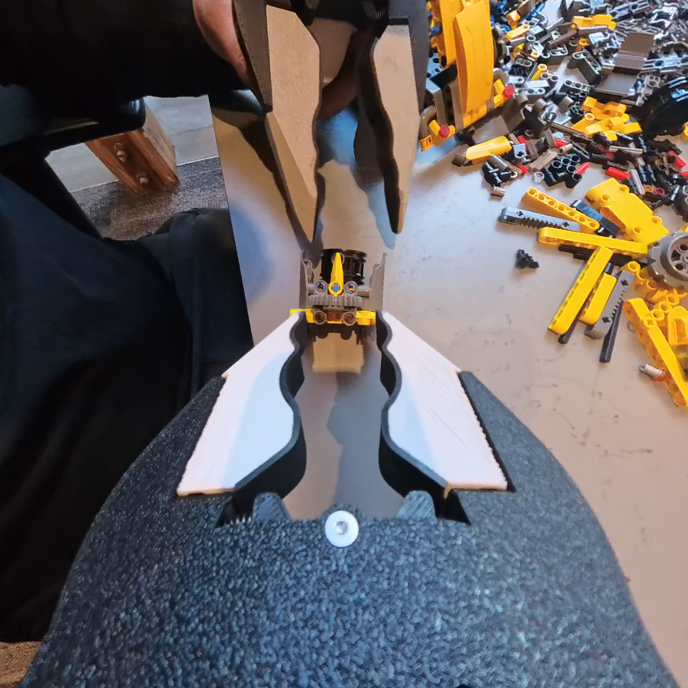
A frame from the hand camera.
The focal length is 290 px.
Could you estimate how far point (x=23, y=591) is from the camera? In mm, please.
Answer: 192 millimeters.
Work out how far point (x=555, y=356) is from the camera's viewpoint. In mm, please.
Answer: 189 millimeters.
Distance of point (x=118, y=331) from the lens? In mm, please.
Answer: 210 millimeters.
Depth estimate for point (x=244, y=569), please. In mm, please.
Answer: 46 millimeters.
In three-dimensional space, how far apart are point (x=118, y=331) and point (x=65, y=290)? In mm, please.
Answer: 38 millimeters.
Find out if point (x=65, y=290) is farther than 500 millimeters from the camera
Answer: No.
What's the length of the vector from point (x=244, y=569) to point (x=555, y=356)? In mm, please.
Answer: 213 millimeters.
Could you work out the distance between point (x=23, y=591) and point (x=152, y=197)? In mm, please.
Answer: 1248 millimeters.
